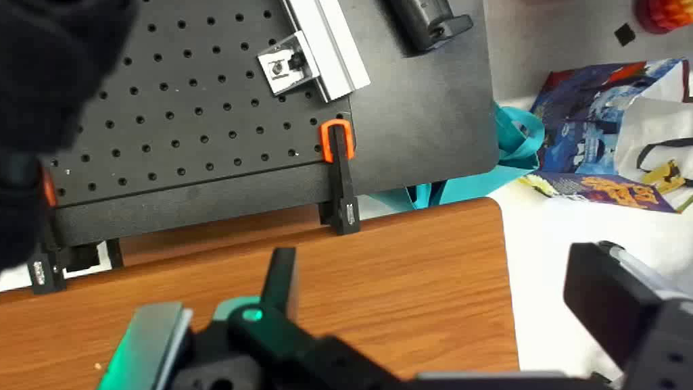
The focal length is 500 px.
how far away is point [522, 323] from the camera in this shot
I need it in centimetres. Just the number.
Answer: 128.8
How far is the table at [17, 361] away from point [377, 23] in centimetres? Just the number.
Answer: 43.6
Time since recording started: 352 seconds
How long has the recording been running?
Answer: 352 seconds
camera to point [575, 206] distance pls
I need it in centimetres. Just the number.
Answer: 127.4
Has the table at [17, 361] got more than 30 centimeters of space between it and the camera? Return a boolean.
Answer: True
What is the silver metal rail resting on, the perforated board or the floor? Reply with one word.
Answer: Board
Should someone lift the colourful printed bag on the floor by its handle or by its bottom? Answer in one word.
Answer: Handle
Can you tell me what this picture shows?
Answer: A view from above of a dark perforated work surface with clamps and a metal rail, next to a wood-grain tabletop, with bags on the pale floor and parts of a gripper in the foreground.
